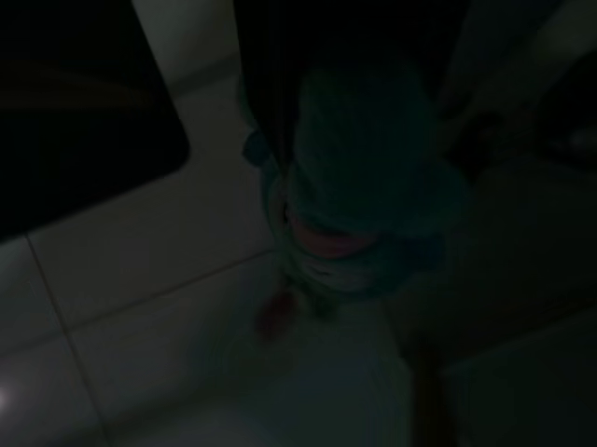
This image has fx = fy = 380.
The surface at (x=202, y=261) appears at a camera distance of 66.8 cm.
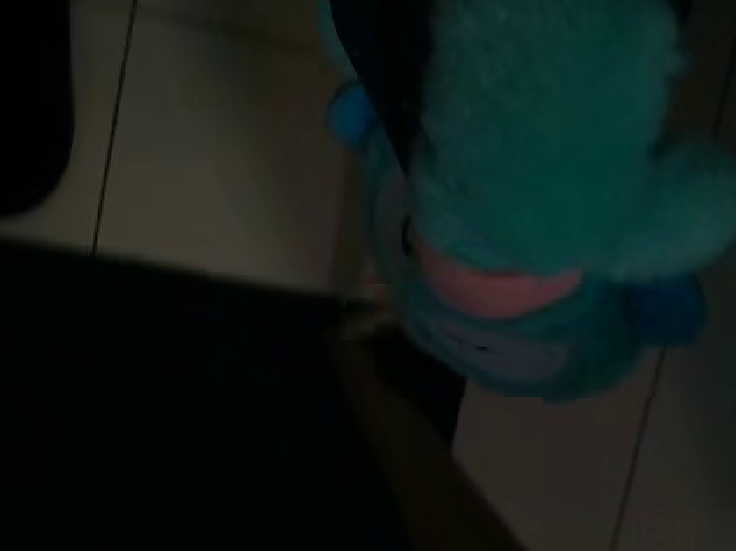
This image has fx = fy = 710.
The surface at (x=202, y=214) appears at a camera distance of 59.6 cm.
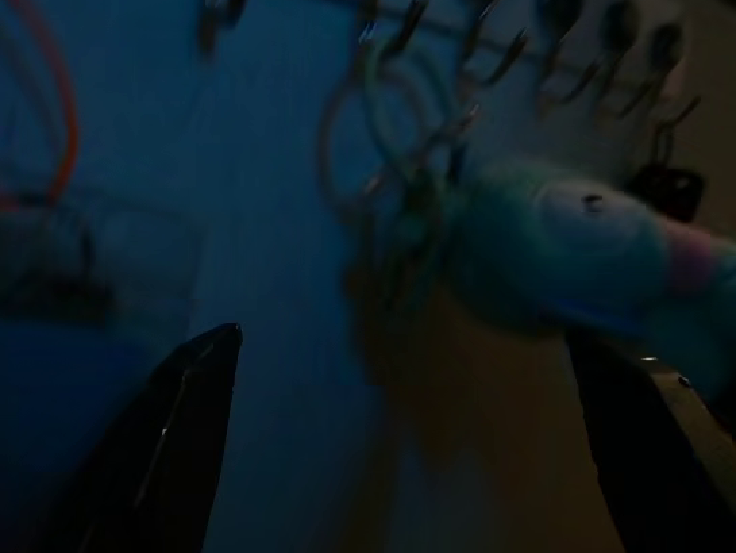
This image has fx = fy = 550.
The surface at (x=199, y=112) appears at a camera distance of 13.2 cm.
